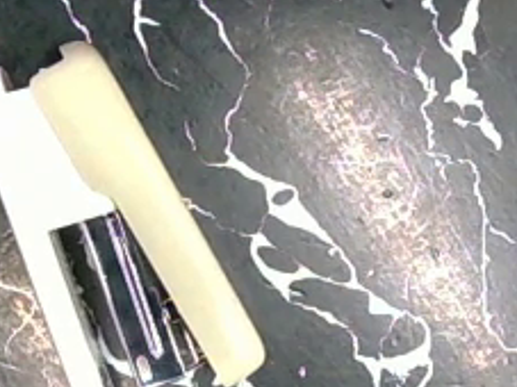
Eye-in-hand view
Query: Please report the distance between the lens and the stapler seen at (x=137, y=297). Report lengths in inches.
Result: Approximately 9.9 in.
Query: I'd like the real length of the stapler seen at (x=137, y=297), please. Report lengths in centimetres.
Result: I'd say 9.2 cm.
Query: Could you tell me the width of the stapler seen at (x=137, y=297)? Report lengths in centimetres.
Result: My estimate is 4.5 cm.
